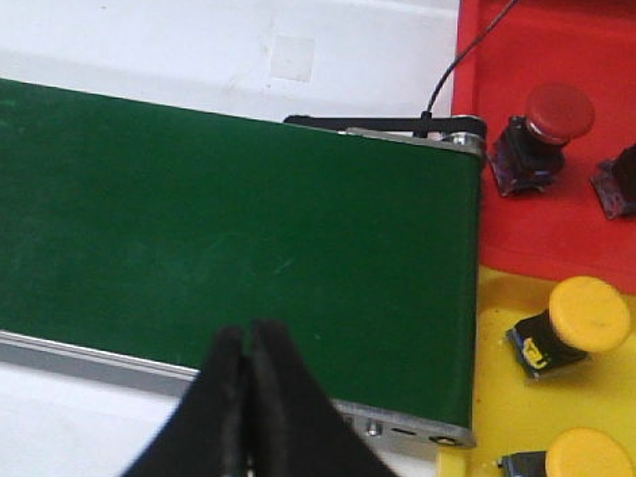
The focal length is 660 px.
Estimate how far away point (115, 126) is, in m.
0.38
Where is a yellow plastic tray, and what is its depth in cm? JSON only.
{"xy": [623, 393], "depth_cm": 37.3}
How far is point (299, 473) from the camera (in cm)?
7.0
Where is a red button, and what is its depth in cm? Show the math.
Pixel: (560, 111)
Edges: (529, 125), (587, 98)
Span in pixels = √((587 − 529)² + (125 − 98)²) = 64 px
Real span ≈ 3.6 cm
Depth = focal length × real span ÷ span in pixels = 660 × 3.6 ÷ 64 = 37.1 cm
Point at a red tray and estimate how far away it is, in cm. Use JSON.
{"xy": [593, 27], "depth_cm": 49.8}
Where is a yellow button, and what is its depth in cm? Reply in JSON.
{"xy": [590, 470], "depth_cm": 28.5}
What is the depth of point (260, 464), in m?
0.09
